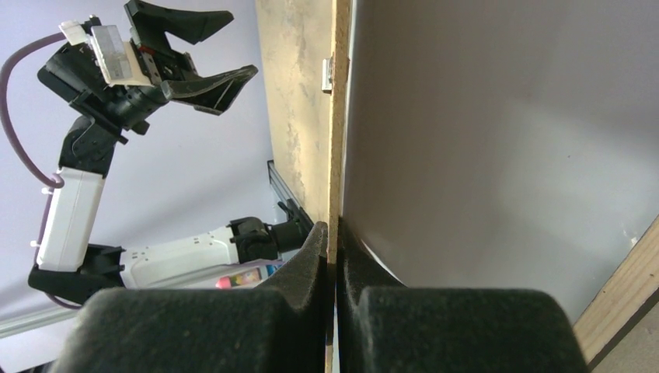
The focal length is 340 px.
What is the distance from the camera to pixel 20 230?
30.09 inches

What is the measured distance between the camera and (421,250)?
0.32 m

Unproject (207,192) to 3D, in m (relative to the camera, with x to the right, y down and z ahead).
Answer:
(-0.345, 0.000, 0.908)

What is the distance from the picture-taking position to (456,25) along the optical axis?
0.727 ft

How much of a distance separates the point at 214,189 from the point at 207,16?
0.54 metres

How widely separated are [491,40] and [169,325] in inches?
8.87

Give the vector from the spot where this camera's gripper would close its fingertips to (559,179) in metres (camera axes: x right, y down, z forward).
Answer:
(0.122, -0.022, 0.030)

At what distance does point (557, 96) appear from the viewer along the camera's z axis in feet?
0.56

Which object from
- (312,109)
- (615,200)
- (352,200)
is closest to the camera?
(615,200)

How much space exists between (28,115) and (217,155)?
37.9 centimetres

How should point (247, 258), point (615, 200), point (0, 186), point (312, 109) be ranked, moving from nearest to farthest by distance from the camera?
point (615, 200) → point (312, 109) → point (247, 258) → point (0, 186)

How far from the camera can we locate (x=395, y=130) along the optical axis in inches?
12.63

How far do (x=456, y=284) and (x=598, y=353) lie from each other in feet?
0.38

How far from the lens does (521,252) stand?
8.37 inches

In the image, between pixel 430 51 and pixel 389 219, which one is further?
pixel 389 219

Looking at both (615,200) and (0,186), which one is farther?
(0,186)

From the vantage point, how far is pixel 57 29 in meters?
0.64

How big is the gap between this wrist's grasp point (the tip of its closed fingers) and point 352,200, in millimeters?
302

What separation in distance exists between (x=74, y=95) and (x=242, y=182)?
1.713 ft

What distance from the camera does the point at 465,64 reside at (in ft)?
0.73

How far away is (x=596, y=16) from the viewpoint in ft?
0.49

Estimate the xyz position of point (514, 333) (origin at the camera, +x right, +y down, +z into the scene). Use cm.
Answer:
(1.7, 1.3, 3.1)

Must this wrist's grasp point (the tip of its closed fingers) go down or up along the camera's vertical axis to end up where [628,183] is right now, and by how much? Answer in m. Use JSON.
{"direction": "up", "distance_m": 0.019}

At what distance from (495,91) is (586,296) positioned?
4.97 inches

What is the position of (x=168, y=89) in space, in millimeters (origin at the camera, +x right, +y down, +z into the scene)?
(-192, -117, 383)

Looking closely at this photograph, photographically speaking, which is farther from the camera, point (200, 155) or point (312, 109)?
point (200, 155)

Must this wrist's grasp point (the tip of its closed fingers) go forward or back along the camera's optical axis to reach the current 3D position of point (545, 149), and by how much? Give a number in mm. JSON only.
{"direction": "forward", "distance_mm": 34}
